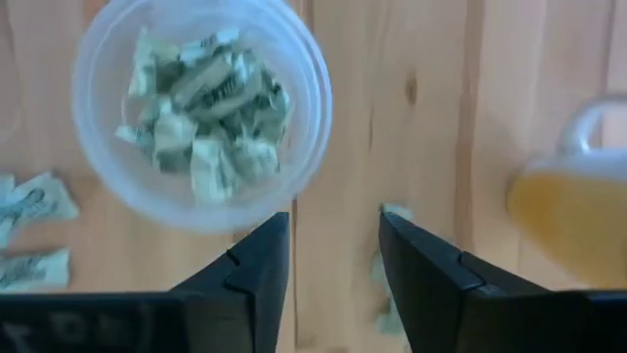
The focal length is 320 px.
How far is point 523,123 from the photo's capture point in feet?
0.75

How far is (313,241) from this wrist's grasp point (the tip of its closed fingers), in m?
0.13

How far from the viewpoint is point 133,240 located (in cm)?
22.6

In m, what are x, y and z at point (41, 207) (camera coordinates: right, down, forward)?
(-0.180, 0.022, 0.211)

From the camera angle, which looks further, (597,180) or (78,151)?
(78,151)

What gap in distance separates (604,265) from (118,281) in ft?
0.96

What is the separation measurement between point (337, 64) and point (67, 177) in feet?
0.65

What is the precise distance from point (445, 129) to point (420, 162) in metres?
0.03

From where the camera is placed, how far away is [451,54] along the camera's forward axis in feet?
0.71

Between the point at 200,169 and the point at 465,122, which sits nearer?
the point at 200,169

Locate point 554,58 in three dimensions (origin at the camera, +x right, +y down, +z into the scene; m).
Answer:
(0.170, -0.081, 0.221)

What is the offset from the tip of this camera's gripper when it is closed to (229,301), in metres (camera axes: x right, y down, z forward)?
(-0.023, 0.001, -0.060)

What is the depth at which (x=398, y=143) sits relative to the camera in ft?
0.74

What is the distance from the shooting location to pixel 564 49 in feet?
0.72

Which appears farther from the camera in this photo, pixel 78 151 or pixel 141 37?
pixel 78 151

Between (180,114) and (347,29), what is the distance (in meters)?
0.12

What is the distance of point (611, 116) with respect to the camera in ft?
0.76

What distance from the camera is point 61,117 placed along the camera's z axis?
0.685ft

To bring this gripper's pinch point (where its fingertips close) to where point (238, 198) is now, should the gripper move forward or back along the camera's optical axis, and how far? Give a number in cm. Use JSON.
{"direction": "forward", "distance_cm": 4.6}

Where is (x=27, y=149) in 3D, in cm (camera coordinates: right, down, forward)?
(-18.9, -1.7, 21.1)

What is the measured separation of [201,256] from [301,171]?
5.20 inches

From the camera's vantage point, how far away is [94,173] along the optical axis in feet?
0.71

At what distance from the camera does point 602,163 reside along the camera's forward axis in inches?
6.75

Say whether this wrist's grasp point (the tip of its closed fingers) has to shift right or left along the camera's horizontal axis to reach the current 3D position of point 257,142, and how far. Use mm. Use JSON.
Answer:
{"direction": "left", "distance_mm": 37}

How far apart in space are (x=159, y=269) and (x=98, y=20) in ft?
0.56

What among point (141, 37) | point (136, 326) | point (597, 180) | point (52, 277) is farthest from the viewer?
point (52, 277)

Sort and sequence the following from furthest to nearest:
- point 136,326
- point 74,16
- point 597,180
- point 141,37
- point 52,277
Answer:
point 52,277 > point 74,16 > point 597,180 > point 141,37 > point 136,326
